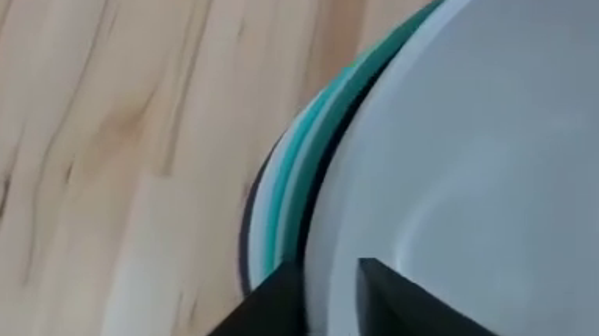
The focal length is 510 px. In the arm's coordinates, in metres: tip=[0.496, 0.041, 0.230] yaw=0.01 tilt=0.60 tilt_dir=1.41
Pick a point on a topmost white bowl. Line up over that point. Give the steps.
Topmost white bowl: pixel (557, 175)
Where the gripper would land: (257, 307)
Offset right in the picture: about 0.073 m
Offset up in the picture: about 0.033 m
Picture right, in the arm's axes = (cos(yaw), sin(yaw)) = (cos(0.01), sin(0.01)) = (1.000, 0.010)
Picture up, in the arm's axes = (-sin(yaw), cos(yaw)) = (-0.010, 1.000)
Move = offset right * picture right + offset up * picture up = 0.073 * (1.000, 0.010) + 0.033 * (-0.010, 1.000) = (0.073, 0.034) m
Target = tip + move = (0.496, 0.041) + (0.073, 0.034) = (0.569, 0.075) m
Distance to move = sqrt(0.073^2 + 0.034^2) = 0.081 m
Lined up to begin with (within 0.02 m)? 0.081 >= 0.02, so no
